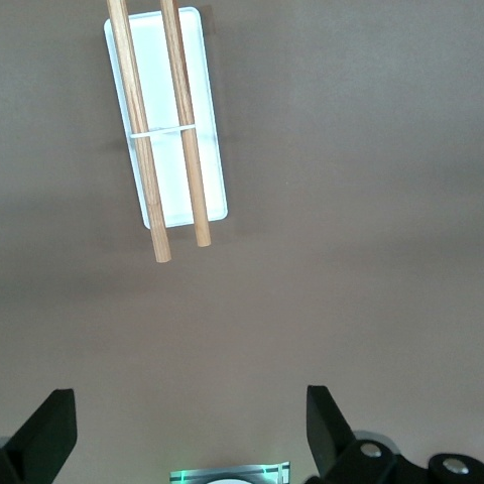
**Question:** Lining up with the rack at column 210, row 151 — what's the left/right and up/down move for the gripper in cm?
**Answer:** 0.1 right, 14.8 up

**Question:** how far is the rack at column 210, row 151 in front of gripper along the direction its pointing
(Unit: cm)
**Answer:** 31.7

